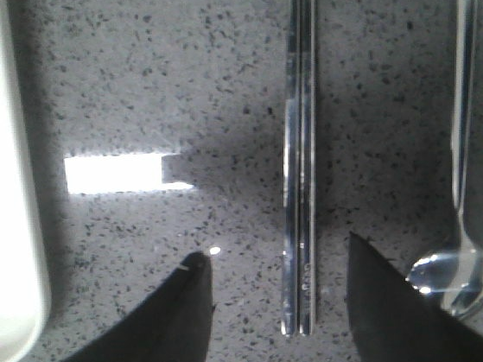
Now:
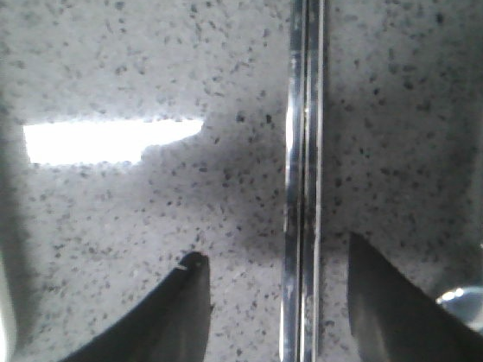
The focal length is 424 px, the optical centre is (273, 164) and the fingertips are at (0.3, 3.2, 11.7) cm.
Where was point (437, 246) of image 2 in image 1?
[416, 219]
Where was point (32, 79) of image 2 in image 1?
[73, 80]
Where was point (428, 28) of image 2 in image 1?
[401, 34]
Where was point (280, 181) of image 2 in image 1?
[280, 164]
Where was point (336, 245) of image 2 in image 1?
[329, 221]
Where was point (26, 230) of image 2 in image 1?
[62, 211]
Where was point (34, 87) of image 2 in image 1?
[74, 87]
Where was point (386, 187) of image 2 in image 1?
[370, 168]
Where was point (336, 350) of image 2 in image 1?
[332, 316]
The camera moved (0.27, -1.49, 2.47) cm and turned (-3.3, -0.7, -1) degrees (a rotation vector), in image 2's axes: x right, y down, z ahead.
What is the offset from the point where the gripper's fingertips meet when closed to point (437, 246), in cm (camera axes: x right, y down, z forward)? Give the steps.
Match in image 1: (416, 219)
Lens distortion: small
Corrected for the turn = (416, 219) rotated by (3.3, 0.7, 1) degrees = (420, 197)
Disparity in y = 197 - 246 = -49 px
Pixels from centre = 197 - 164 = 33 px
Depth = (focal length · move down - pixels from centre · move ahead) / disparity = (424 · (-1.49) - 33 · 2.47) / (-49) = (-631.76 - 81.51) / (-49) = -713.27 / (-49) = 14.6 cm
Right of the camera = (x - centre x) · depth / focal length = (437 - 273) · 14.6 / 424 = 5.6 cm
Down from the camera = (y - centre y) · depth / focal length = (246 - 164) · 14.6 / 424 = 2.8 cm
Offset = (right, down, depth) - fingertips = (5.6, 2.8, 14.6) - (0.3, 3.2, 11.7) = (5.3, -0.4, 2.9) cm
Would the fingertips close on that exact spot? no
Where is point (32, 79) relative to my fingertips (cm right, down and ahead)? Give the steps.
Match in image 1: (73, 80)
Lens distortion: small
Corrected for the turn = (73, 80) rotated by (3.3, 0.7, 1) degrees = (78, 51)
Disparity in x = 78 - 32 = 46 px
Pixels from centre = 78 - 273 = -195 px
Depth = (focal length · move right - pixels from centre · move ahead) / disparity = (424 · 0.27 - (-195) · 2.47) / 46 = (114.48 - (-481.65)) / 46 = 596.13 / 46 = 13.0 cm
Right of the camera = (x - centre x) · depth / focal length = (32 - 273) · 13.0 / 424 = -7.4 cm
Down from the camera = (y - centre y) · depth / focal length = (79 - 164) · 13.0 / 424 = -2.6 cm
Offset = (right, down, depth) - fingertips = (-7.4, -2.6, 13.0) - (0.3, 3.2, 11.7) = (-7.7, -5.8, 1.3) cm
Would the fingertips close on that exact spot? no
